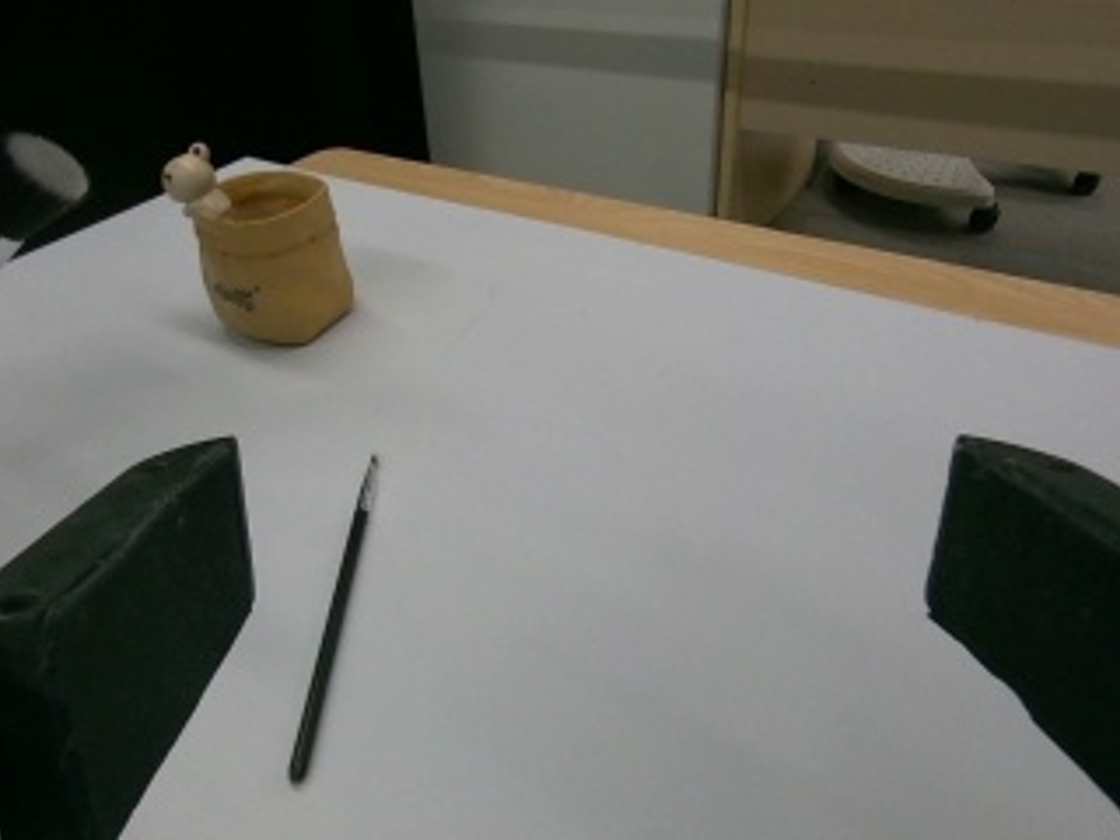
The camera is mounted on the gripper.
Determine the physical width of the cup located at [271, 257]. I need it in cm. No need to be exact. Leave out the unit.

7

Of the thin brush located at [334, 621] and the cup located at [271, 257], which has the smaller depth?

thin brush

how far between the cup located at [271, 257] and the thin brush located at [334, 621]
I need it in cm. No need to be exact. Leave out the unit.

21

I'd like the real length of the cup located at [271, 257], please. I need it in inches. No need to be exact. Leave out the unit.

4

